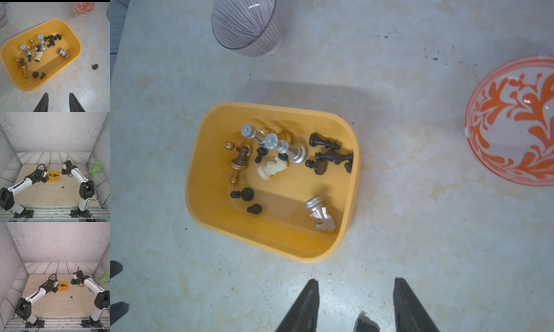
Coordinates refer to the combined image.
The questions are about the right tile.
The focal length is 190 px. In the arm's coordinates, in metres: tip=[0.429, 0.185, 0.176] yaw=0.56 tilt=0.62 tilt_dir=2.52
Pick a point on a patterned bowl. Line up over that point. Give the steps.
Patterned bowl: pixel (540, 120)
Spot straight below the gripper: (390, 227)
Gap right in the picture ≈ 0.165 m
Gap up in the picture ≈ 0.117 m
Picture right, in the arm's axes = (cos(yaw), sin(yaw)) = (cos(0.56), sin(0.56)) = (0.847, 0.531)
Picture up, in the arm's axes = (-sin(yaw), cos(yaw)) = (-0.531, 0.847)
Move = gap right × picture right + gap up × picture up = 0.165 × (0.847, 0.531) + 0.117 × (-0.531, 0.847) = (0.078, 0.187) m
New position = tip + move = (0.429, 0.185) + (0.078, 0.187) = (0.507, 0.372) m
Distance to move = √(0.078² + 0.187²) = 0.203 m
Lined up already (within 0.02 m)? 0.203 ≥ 0.02, so no
